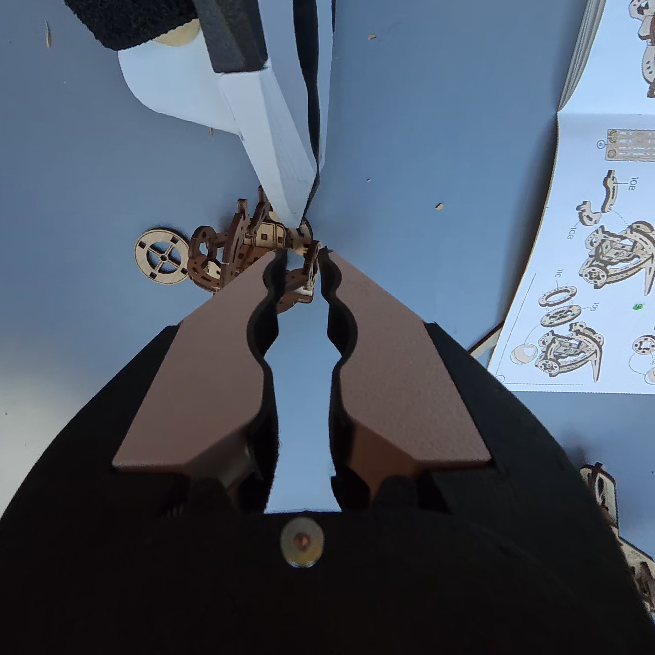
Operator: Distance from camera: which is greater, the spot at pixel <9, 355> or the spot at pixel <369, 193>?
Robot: the spot at pixel <9, 355>
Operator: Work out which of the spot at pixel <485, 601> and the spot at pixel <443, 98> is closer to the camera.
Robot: the spot at pixel <485, 601>
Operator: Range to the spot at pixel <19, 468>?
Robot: 25.9cm
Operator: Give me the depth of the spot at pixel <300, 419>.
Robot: 24.2cm
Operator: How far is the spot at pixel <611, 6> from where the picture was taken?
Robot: 12.9cm
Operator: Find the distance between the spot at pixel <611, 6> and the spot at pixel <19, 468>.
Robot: 40.8cm
